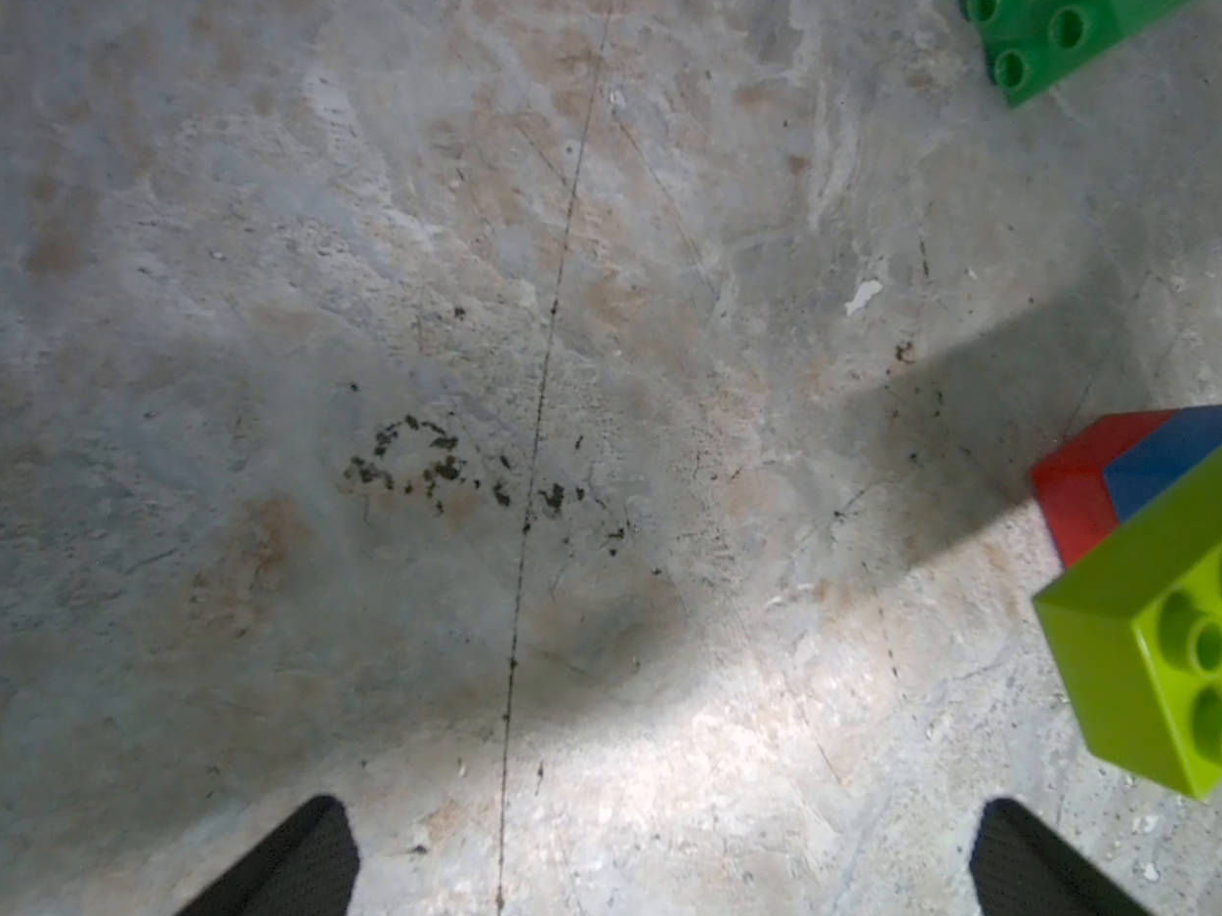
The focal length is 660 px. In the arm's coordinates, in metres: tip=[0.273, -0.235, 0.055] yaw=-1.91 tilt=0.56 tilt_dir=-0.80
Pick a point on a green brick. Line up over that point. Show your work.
Green brick: pixel (1204, 618)
Going straight down, the gripper lands at: (606, 709)
Offset right in the image ≈ 0.083 m
Offset up in the image ≈ 0.025 m
Image right, in the arm's axes = (cos(yaw), sin(yaw)) = (cos(-1.91), sin(-1.91)) = (-0.333, -0.943)
Image up, in the arm's axes = (-sin(yaw), cos(yaw)) = (0.943, -0.333)
Move = offset right · image right + offset up · image up = 0.083 · (-0.333, -0.943) + 0.025 · (0.943, -0.333) = (-0.004, -0.087) m
New position = tip + move = (0.273, -0.235) + (-0.004, -0.087) = (0.269, -0.322) m
Length of the move = √((-0.004)² + (-0.087)²) = 0.087 m
Lined up already (within 0.02 m)? 0.087 ≥ 0.02, so no
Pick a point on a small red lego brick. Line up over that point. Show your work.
Small red lego brick: pixel (1068, 476)
Going straight down, the gripper lands at: (606, 709)
Offset right in the image ≈ 0.110 m
Offset up in the image ≈ 0.045 m
Image right, in the arm's axes = (cos(yaw), sin(yaw)) = (cos(-1.91), sin(-1.91)) = (-0.333, -0.943)
Image up, in the arm's axes = (-sin(yaw), cos(yaw)) = (0.943, -0.333)
Move = offset right · image right + offset up · image up = 0.110 · (-0.333, -0.943) + 0.045 · (0.943, -0.333) = (0.006, -0.119) m
New position = tip + move = (0.273, -0.235) + (0.006, -0.119) = (0.279, -0.354) m
Length of the move = √(0.006² + (-0.119)²) = 0.119 m
Lined up already (within 0.02 m)? 0.119 ≥ 0.02, so no
